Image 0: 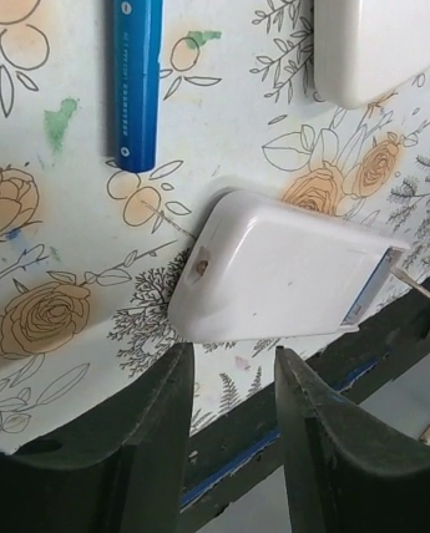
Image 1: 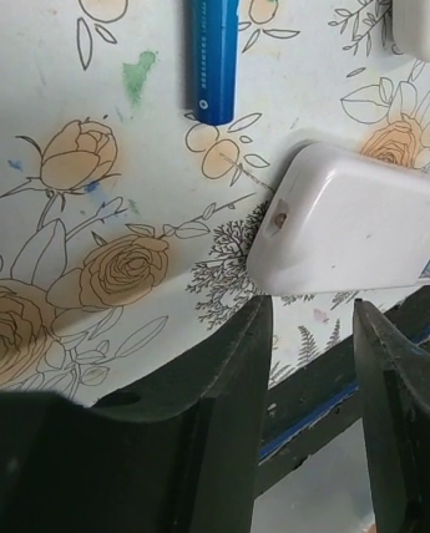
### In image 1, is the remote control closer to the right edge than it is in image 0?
yes

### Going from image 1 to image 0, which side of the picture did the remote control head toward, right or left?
left

